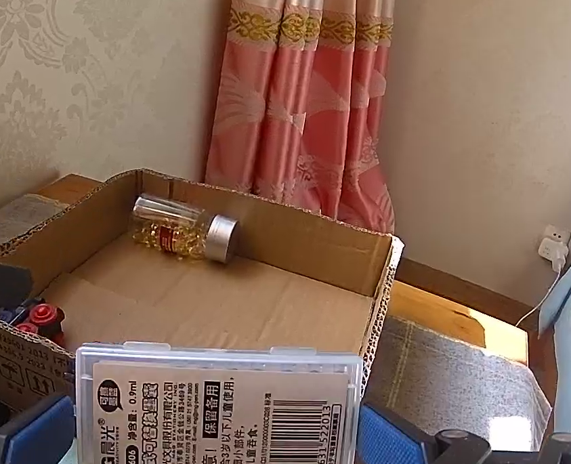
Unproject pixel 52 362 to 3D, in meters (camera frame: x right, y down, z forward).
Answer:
(-0.119, 0.066, 0.234)

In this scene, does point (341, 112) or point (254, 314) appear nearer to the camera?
point (254, 314)

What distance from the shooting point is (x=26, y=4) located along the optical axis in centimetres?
44.3

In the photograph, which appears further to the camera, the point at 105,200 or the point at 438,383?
the point at 105,200

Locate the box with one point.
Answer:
(375, 309)

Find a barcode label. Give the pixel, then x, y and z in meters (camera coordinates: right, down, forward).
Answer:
(216, 435), at (-0.017, 0.051, 0.119)

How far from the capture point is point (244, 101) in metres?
0.910

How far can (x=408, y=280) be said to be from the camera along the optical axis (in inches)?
59.28

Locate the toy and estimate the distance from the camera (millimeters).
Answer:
(40, 316), 296 millimeters

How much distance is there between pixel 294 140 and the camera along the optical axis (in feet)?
3.167

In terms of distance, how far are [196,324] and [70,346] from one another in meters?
0.096

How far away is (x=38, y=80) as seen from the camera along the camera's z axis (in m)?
0.505

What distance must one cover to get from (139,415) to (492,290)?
60.52 inches

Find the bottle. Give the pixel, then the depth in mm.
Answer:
[185, 228], 428 mm

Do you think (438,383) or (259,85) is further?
(259,85)

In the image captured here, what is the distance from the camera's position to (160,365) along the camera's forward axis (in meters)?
0.119

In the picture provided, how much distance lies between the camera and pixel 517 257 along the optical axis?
4.669 feet

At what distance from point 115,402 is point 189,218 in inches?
12.61

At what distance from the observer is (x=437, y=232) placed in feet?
4.829

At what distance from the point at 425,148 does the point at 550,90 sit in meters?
0.409

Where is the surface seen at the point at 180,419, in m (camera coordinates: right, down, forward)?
(-0.026, 0.047, 0.118)
